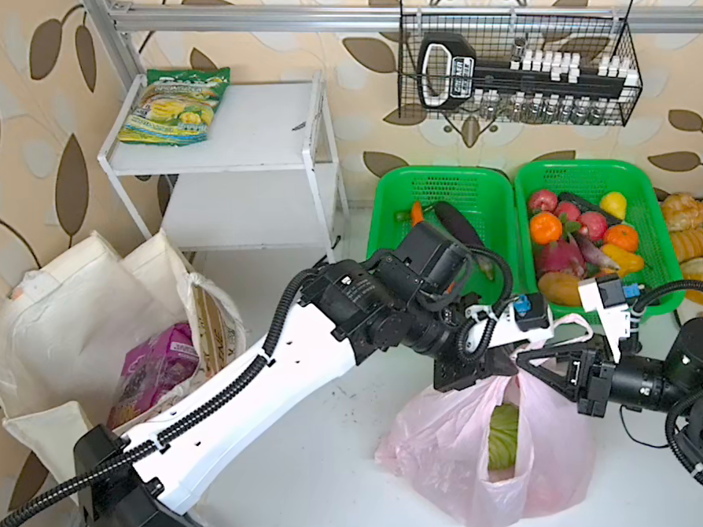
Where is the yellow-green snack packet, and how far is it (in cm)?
(175, 108), 85.4 cm
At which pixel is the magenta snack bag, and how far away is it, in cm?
(169, 356), 83.8 cm
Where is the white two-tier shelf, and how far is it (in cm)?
(266, 172), 82.5 cm
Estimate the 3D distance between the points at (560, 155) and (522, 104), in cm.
31.5
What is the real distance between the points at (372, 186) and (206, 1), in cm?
43.6
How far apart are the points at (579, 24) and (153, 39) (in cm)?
71.1
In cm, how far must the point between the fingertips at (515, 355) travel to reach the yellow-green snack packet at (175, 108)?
61.1
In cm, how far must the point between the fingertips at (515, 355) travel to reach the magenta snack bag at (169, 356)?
50.7
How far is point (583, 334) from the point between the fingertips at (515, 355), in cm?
8.1
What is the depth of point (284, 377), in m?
0.458
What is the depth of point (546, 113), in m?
0.894
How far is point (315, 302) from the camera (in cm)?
49.7
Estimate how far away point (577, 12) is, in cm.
91.4
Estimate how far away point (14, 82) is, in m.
0.770
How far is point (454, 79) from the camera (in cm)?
85.8
